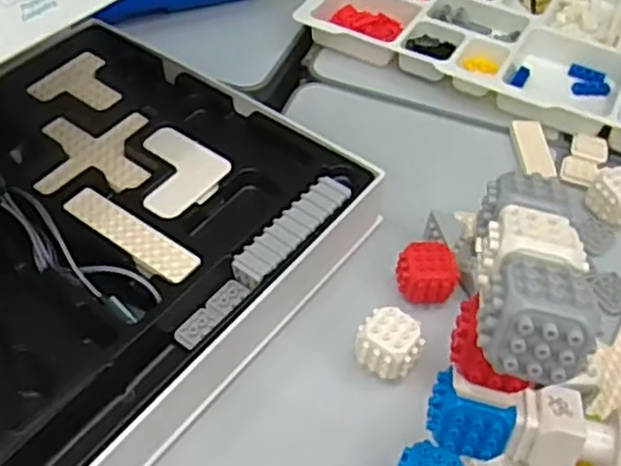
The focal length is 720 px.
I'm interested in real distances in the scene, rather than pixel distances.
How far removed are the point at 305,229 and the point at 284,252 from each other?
2.4 centimetres

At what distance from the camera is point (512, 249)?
10.87 inches

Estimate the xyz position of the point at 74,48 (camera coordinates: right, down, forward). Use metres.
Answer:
(-0.191, -0.149, 0.577)

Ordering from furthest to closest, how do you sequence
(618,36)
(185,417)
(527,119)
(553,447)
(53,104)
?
(618,36) → (527,119) → (53,104) → (185,417) → (553,447)

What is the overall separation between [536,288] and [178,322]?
251 mm

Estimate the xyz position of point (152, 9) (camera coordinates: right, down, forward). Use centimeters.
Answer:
(-15.3, -21.6, 69.4)

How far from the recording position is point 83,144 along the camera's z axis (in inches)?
20.68

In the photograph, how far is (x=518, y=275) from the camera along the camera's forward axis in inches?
9.92

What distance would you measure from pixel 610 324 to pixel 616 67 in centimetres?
26.9

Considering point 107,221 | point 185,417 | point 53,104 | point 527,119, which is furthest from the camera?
point 527,119

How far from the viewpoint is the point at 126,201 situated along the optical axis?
18.88 inches

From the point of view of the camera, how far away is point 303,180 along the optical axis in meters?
0.500

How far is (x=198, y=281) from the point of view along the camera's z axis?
0.444 metres

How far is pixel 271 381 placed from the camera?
0.451 meters

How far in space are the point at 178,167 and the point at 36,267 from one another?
116mm

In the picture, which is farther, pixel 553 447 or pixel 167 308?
pixel 167 308

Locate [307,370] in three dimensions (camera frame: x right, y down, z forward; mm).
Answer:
(-2, 87, 457)

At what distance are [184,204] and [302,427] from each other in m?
0.163

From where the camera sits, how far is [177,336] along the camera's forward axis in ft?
1.428

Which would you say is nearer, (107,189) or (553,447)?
(553,447)

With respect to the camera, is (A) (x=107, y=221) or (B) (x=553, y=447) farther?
(A) (x=107, y=221)

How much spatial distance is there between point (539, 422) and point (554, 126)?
1.182ft

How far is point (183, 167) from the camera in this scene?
0.501 metres
